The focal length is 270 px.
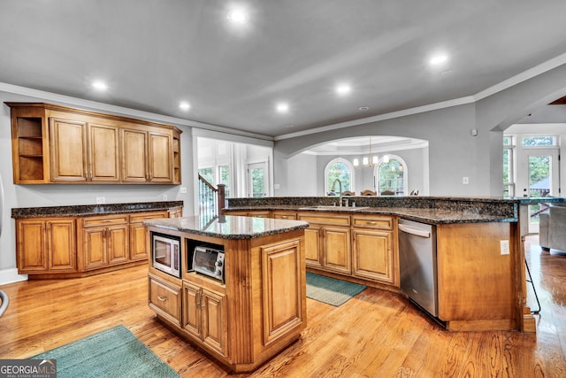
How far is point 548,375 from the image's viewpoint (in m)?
1.60

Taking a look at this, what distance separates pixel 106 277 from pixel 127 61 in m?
2.71

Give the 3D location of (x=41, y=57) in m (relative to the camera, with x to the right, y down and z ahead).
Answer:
(-2.37, -1.29, 2.63)

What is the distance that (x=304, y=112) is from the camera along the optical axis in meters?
4.71

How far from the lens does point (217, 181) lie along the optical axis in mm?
9312

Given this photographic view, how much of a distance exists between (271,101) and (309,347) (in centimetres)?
329

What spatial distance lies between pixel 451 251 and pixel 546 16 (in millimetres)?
2018

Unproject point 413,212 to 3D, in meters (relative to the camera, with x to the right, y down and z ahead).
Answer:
(1.38, 0.24, 2.85)

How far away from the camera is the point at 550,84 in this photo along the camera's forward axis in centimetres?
296

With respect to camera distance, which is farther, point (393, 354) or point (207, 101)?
point (207, 101)

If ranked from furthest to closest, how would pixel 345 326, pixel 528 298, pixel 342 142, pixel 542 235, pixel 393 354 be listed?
1. pixel 342 142
2. pixel 542 235
3. pixel 528 298
4. pixel 345 326
5. pixel 393 354

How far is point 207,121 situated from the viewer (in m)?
5.18

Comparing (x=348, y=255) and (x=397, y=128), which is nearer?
(x=348, y=255)

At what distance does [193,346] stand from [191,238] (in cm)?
80

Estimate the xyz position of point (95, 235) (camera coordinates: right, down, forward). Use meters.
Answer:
(-2.52, 0.62, 3.61)

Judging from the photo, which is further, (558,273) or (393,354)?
(558,273)

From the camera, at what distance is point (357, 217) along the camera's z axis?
3133mm

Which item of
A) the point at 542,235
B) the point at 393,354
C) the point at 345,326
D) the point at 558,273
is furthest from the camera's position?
the point at 542,235

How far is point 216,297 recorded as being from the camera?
1.71 meters

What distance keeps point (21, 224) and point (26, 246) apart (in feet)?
0.94

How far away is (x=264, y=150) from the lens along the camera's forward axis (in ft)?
24.9

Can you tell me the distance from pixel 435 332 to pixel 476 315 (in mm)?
360

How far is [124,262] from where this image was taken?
386 centimetres
